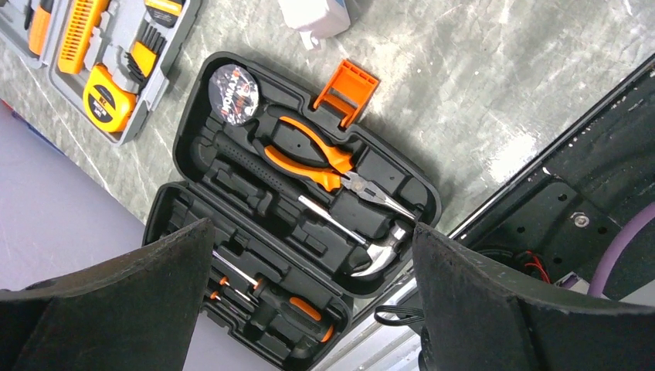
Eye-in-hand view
I need to know: is point (154, 308) nearer the camera than the open black tool case at (386, 170) is? (yes/no)
=> Yes
Give the depth of point (118, 119) relative to the camera. Answer in a sentence.
=> Point (118, 119) is at a depth of 36.0 cm.
Hey, which is nearer the camera, point (618, 104) or point (87, 114)? Answer in a sentence.
=> Out of point (618, 104) and point (87, 114), closest to the camera is point (618, 104).
Tell me the distance between the camera and point (89, 213). Answer in a sentence.
=> Measured from the camera, point (89, 213) is 44.2 cm away.
